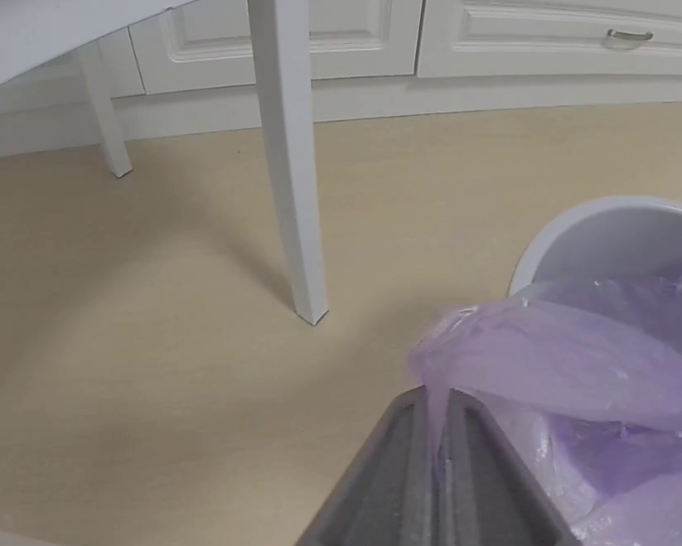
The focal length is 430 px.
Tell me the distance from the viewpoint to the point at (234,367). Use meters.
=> About 0.440 m from the camera.
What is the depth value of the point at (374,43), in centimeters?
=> Roughly 55.1 cm.
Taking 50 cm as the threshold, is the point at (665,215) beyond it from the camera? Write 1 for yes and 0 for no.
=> 0
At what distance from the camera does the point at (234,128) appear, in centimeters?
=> 65.3 cm.
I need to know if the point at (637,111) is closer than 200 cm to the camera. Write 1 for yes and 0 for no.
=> 1
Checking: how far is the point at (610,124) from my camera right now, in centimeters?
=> The depth is 66.8 cm.
